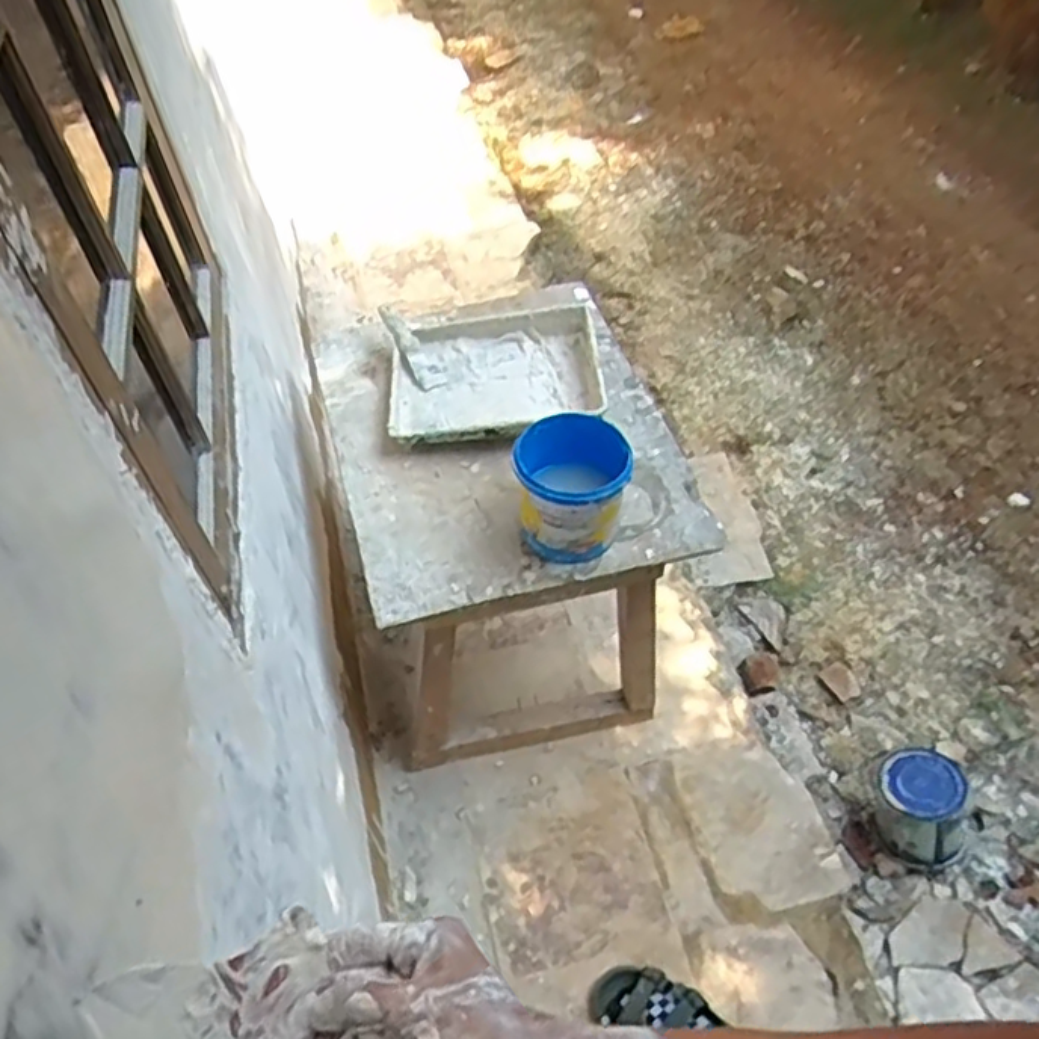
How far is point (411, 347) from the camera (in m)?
1.523
